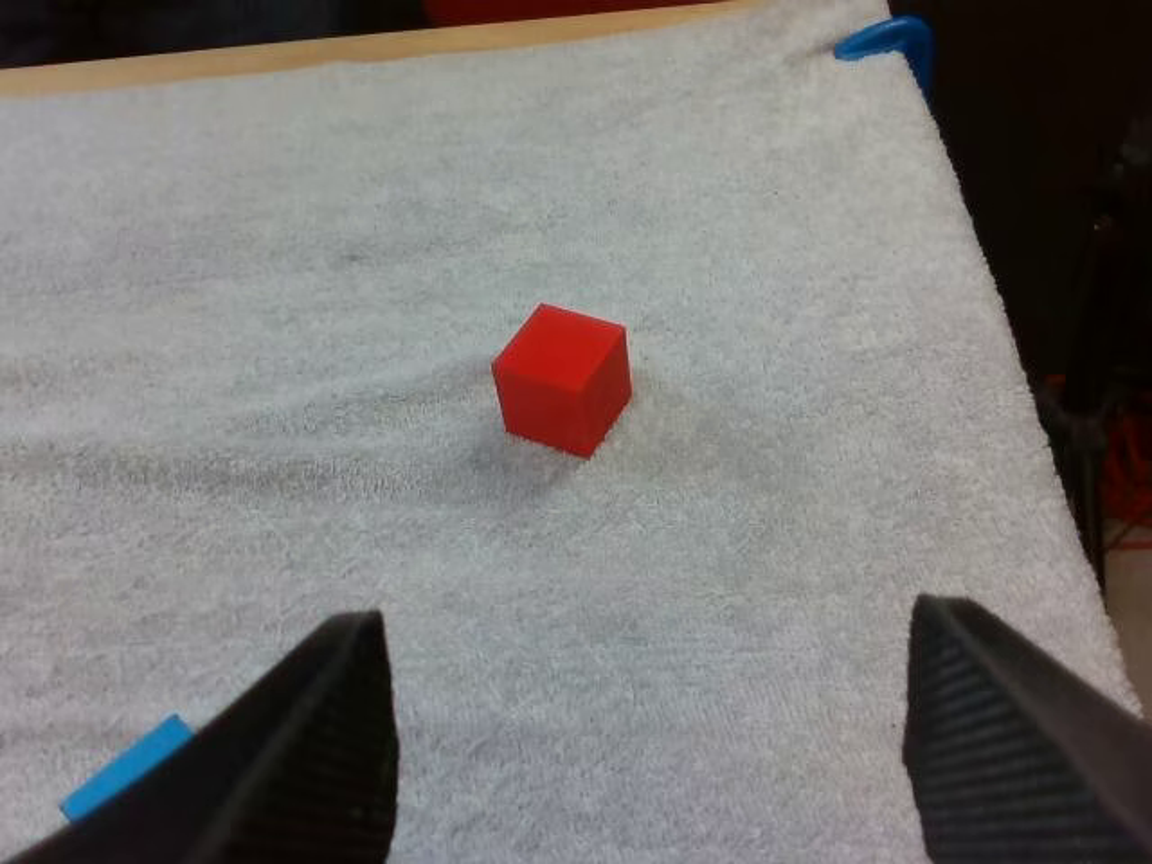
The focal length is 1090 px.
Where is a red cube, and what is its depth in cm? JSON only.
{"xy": [562, 377], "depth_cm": 41.5}
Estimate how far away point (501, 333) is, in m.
0.492
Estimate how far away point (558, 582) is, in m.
0.396
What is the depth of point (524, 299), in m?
0.506
